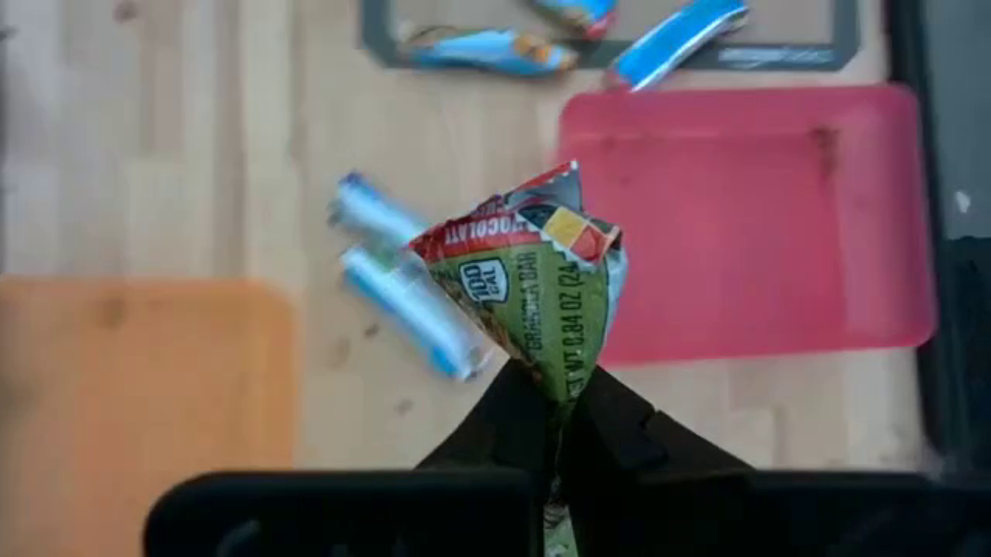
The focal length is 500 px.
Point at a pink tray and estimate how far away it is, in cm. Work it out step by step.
Pixel: (754, 184)
Opposite edges: (739, 92), (755, 353)
Span in the image = sqrt((755 - 739)**2 + (353 - 92)**2) = 261 px
Real span ~ 20.1 cm
Distance = focal length * real span / span in the image = 500 * 20.1 / 261 = 38.5 cm
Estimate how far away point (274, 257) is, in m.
0.39
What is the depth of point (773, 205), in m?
0.41
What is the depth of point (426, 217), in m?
0.40
